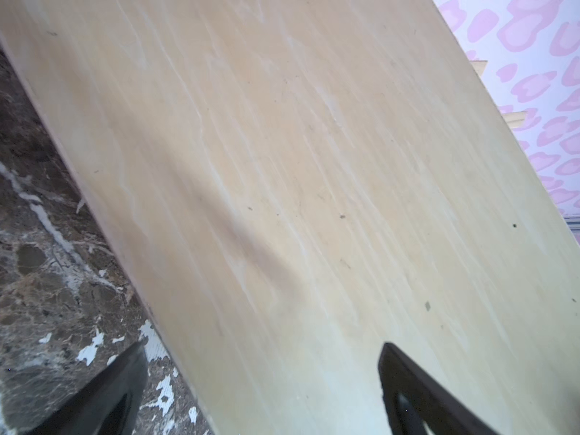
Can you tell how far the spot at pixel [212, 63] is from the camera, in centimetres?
approximately 14.2 centimetres
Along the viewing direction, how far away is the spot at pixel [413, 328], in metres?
approximately 0.175 metres
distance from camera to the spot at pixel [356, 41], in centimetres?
approximately 19.9 centimetres
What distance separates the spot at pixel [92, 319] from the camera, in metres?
approximately 0.174 metres
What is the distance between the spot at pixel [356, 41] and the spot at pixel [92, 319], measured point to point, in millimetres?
approximately 292 millimetres
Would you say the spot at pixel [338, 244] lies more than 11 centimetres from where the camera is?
yes
